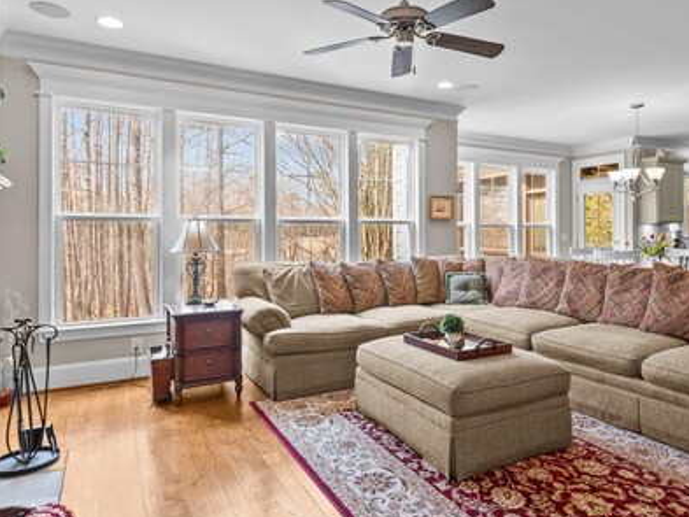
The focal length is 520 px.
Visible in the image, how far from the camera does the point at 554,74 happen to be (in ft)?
14.6

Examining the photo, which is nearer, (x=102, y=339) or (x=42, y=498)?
(x=42, y=498)

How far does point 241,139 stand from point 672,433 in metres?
4.01

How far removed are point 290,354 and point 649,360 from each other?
2302mm

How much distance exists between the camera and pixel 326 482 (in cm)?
255

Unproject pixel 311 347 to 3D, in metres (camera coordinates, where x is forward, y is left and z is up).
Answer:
(3.80, 0.23, -0.63)

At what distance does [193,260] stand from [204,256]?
44 centimetres

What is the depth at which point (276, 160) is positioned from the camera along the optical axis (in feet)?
16.1

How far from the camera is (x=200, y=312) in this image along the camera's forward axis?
3803 mm

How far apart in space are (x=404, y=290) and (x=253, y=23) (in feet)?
8.55

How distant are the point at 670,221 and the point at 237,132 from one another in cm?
637

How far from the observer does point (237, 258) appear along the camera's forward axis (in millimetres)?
4868

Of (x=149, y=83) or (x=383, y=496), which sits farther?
(x=149, y=83)

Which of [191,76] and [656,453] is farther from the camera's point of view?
[191,76]

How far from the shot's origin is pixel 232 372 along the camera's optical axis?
12.9 ft

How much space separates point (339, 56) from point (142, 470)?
3186 mm

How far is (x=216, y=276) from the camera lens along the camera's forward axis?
4.78m

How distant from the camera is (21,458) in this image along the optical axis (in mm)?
2815

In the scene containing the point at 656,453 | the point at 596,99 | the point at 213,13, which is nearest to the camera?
the point at 656,453

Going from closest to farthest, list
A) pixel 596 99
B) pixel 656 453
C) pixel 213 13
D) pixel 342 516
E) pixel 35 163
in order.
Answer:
pixel 342 516 < pixel 656 453 < pixel 213 13 < pixel 35 163 < pixel 596 99

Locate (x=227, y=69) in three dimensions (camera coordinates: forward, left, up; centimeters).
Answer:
(449, 101, 166)

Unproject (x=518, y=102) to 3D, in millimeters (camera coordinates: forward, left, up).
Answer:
(5434, -1917, 1724)

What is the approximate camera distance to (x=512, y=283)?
4728 millimetres
